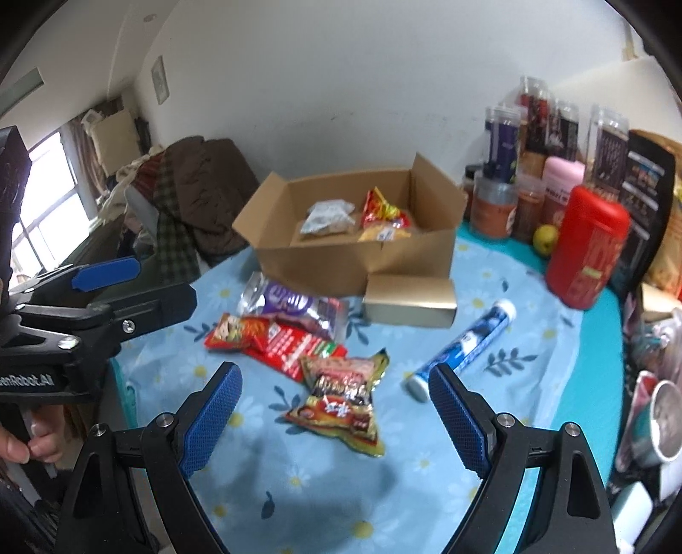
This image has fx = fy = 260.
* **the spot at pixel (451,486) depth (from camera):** 14.9 cm.
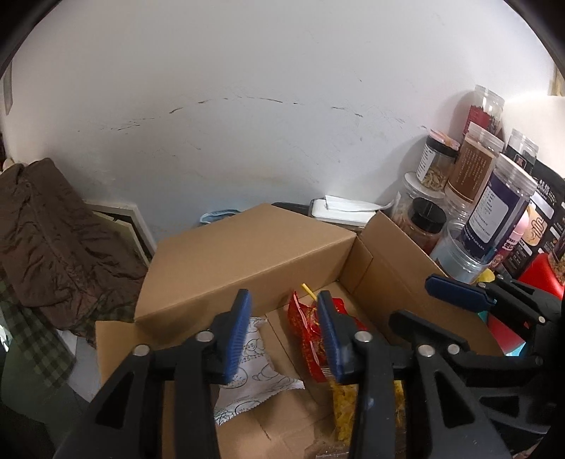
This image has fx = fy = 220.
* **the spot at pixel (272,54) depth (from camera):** 24.4 cm.
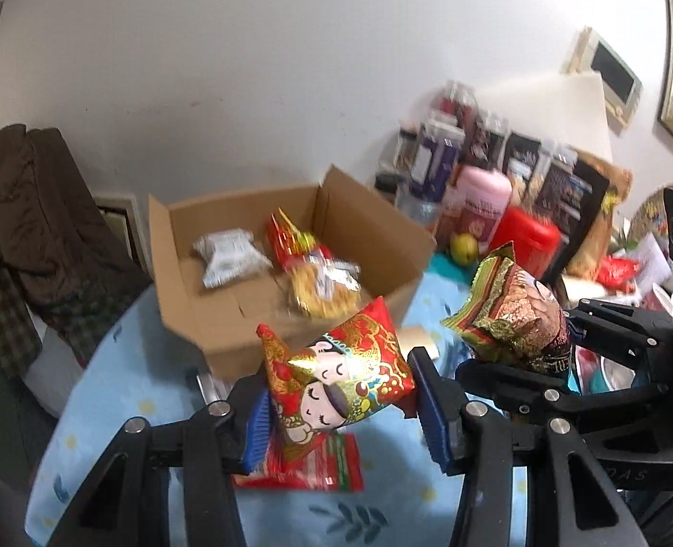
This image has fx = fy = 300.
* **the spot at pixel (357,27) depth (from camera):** 41.8 cm.
